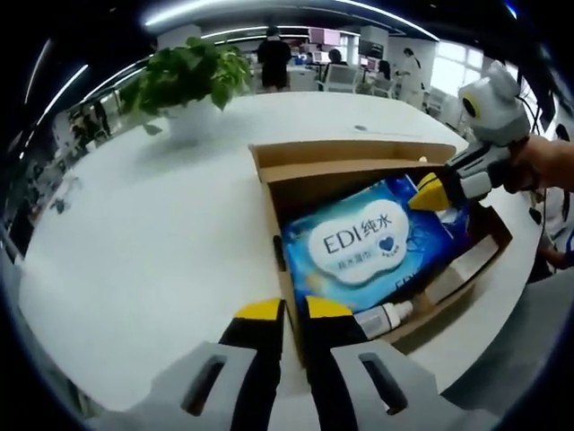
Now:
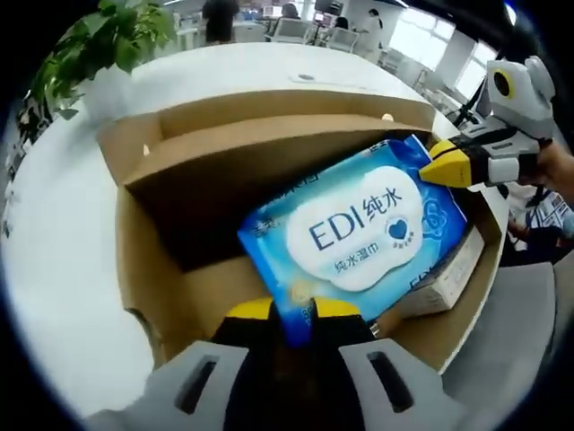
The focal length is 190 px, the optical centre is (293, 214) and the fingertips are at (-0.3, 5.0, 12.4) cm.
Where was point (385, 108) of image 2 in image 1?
[419, 152]
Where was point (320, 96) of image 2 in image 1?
[372, 145]
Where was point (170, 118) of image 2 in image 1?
[265, 153]
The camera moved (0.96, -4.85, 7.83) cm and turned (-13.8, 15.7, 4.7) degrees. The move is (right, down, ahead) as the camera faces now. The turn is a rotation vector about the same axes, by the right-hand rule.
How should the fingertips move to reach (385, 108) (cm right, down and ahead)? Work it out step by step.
Same point in image 1: (419, 152)
Lens distortion: too large to triangulate
Depth ≈ 22.5 cm
Right of the camera ≈ 13.5 cm
Down from the camera ≈ -15.7 cm
Offset = (right, down, depth) − fingertips = (13.5, -15.7, 22.5) − (-0.3, 5.0, 12.4) = (13.8, -20.7, 10.1) cm
If I closed now, would that point be between the fingertips? no
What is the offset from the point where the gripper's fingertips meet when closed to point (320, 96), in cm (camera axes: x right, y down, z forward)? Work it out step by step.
Same point in image 1: (372, 145)
Lens distortion: too large to triangulate
Depth ≈ 24.4 cm
Right of the camera ≈ 4.0 cm
Down from the camera ≈ -17.7 cm
Offset = (right, down, depth) − fingertips = (4.0, -17.7, 24.4) − (-0.3, 5.0, 12.4) = (4.3, -22.7, 12.0) cm
If I closed now, would that point be between the fingertips? no
